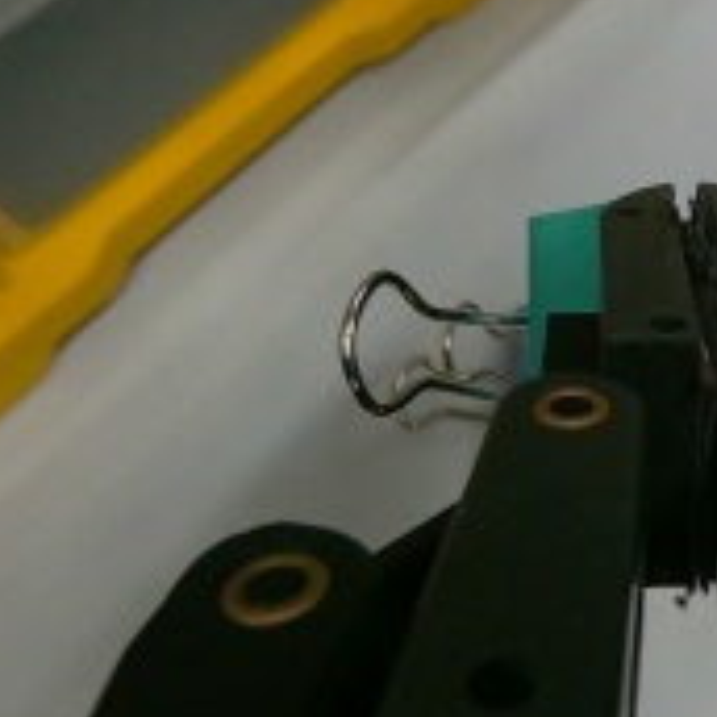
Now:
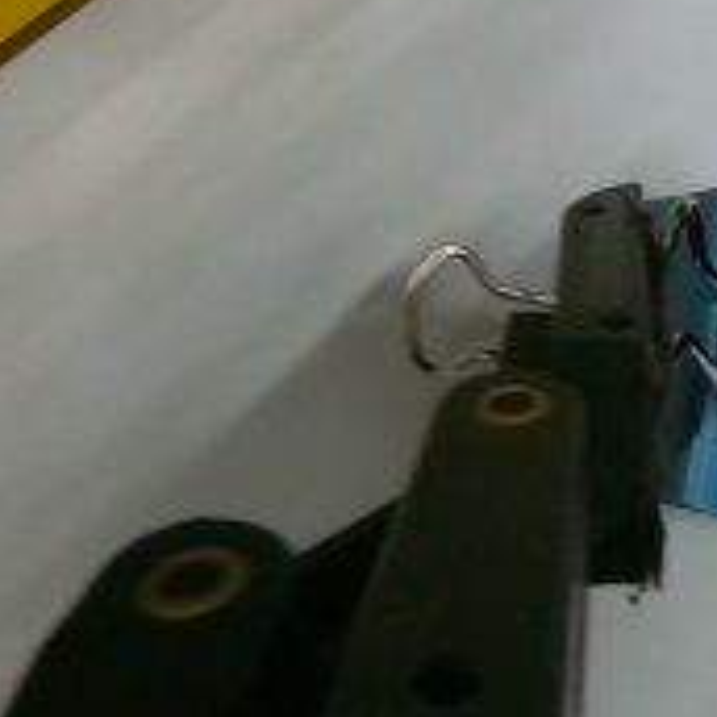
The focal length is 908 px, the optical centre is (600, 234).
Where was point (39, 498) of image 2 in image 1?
[187, 493]
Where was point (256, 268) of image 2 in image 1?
[310, 353]
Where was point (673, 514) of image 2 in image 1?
hidden
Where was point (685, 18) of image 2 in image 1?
[571, 183]
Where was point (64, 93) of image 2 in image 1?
[195, 256]
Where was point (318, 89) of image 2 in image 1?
[345, 243]
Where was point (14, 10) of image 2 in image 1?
[171, 211]
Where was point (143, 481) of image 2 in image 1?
[247, 481]
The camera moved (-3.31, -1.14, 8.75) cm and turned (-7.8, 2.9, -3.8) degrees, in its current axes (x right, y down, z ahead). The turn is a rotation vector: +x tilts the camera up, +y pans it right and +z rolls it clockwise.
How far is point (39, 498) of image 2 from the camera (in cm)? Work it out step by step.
In image 1: (187, 493)
Lens distortion: small
Without the rotation = (187, 493) rotated by (7.8, -2.9, 3.8) degrees = (130, 339)
Shift in y = 339 - 498 = -159 px
Pixels from centre = 339 - 234 = 105 px
Depth = (focal length · move down - pixels from centre · move ahead) / shift = (908 · (-1.14) - 105 · 8.75) / (-159) = (-1035.12 - 918.75) / (-159) = -1953.87 / (-159) = 12.3 cm
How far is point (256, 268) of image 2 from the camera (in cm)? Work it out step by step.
In image 1: (310, 353)
Lens distortion: small
Without the rotation = (310, 353) rotated by (7.8, -2.9, 3.8) degrees = (257, 209)
Shift in y = 209 - 268 = -59 px
Pixels from centre = 209 - 234 = -25 px
Depth = (focal length · move down - pixels from centre · move ahead) / shift = (908 · (-1.14) - (-25) · 8.75) / (-59) = (-1035.12 - (-218.75)) / (-59) = -816.37 / (-59) = 13.8 cm
